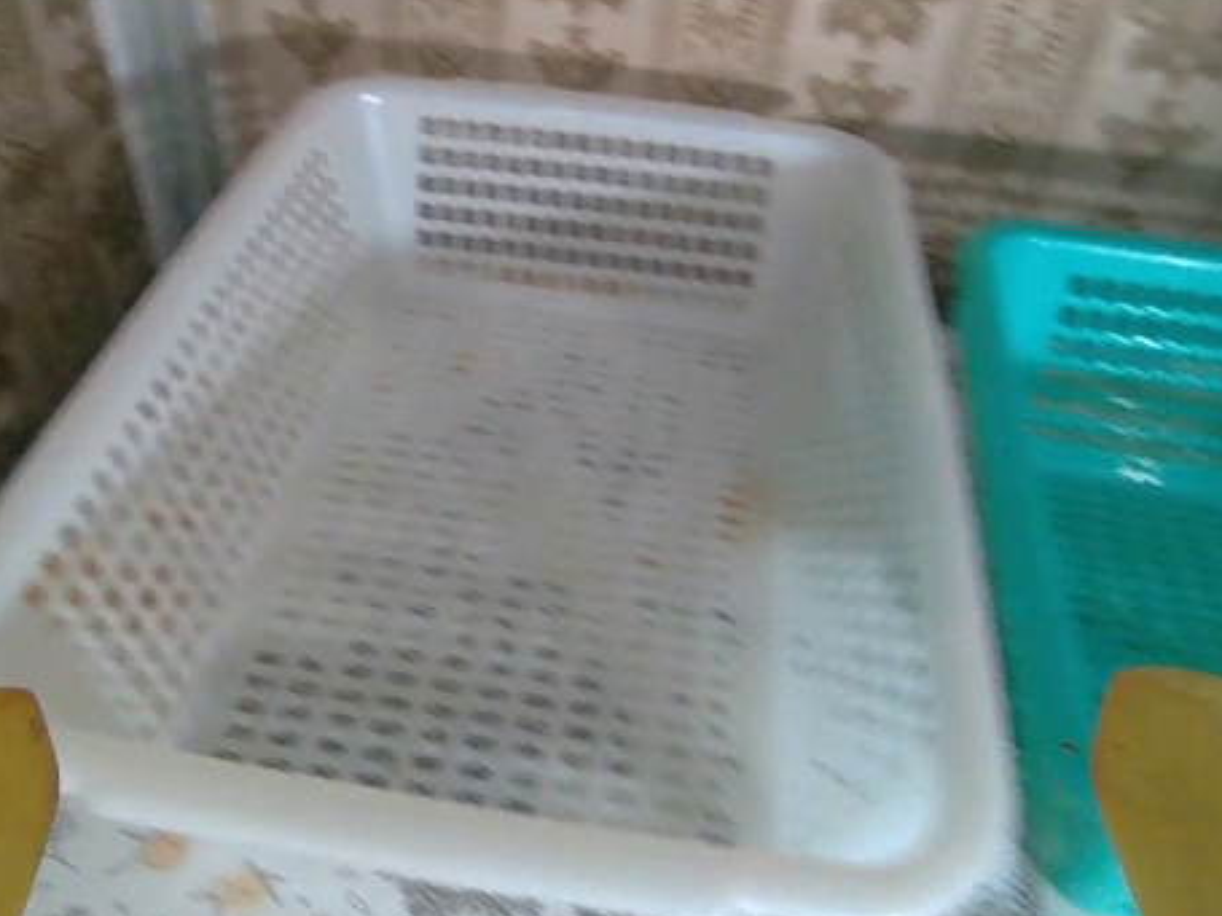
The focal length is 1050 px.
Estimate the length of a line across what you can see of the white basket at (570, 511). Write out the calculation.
Physical span ≈ 26.6 cm
Edge pixels: (57, 418), (975, 562)
Span in the image = √((975 - 57)² + (562 - 418)²) = 929 px
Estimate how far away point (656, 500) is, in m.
0.429
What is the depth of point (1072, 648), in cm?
26.9
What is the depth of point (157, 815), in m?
0.226
